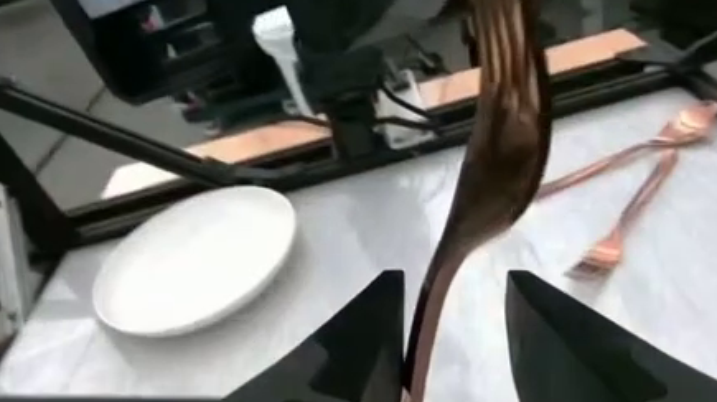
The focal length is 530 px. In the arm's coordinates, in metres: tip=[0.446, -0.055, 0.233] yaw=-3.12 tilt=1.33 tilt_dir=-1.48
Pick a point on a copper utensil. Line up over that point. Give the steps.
Copper utensil: pixel (600, 259)
Going straight down, the gripper lands: below the picture
Error right in the picture ≈ 0.085 m
Error up in the picture ≈ 0.229 m
Picture right, in the arm's axes = (cos(yaw), sin(yaw)) = (cos(-3.12), sin(-3.12)) = (-1.000, -0.022)
Picture up, in the arm's axes = (-sin(yaw), cos(yaw)) = (0.022, -1.000)
Move = error right · picture right + error up · picture up = 0.085 · (-1.000, -0.022) + 0.229 · (0.022, -1.000) = (-0.080, -0.231) m
Goal = tip + move = (0.446, -0.055) + (-0.080, -0.231) = (0.366, -0.286) m
Length of the move = √((-0.080)² + (-0.231)²) = 0.244 m
Already lined up (within 0.02 m)? 0.244 ≥ 0.02, so no
